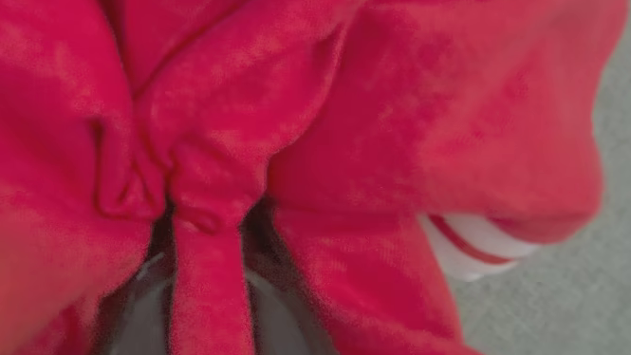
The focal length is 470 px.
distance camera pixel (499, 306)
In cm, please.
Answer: Depth: 14.1 cm.
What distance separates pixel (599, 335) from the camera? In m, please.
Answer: Roughly 0.156 m from the viewpoint.
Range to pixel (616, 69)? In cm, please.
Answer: 15.6 cm, roughly.
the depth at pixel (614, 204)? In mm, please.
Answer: Pixel (614, 204) sits about 156 mm away.
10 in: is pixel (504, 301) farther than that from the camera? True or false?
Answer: false
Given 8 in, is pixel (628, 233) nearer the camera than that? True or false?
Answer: true
